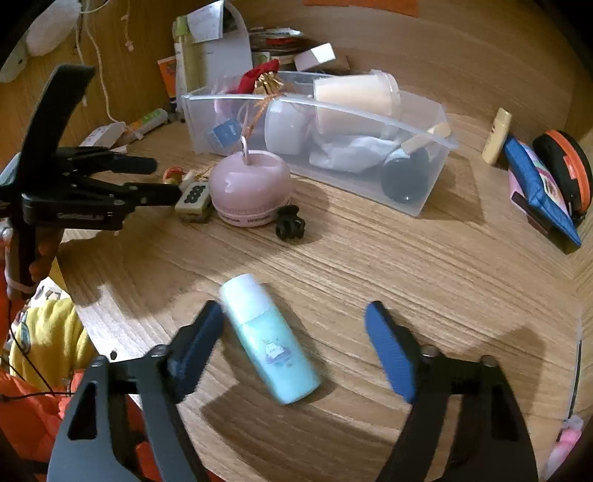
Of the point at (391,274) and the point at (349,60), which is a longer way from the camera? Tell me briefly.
The farther one is the point at (349,60).
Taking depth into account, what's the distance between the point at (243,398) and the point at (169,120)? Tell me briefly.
Around 45.4 centimetres, point to point.
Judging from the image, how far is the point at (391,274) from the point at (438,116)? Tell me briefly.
Best guess: 20.5 centimetres.
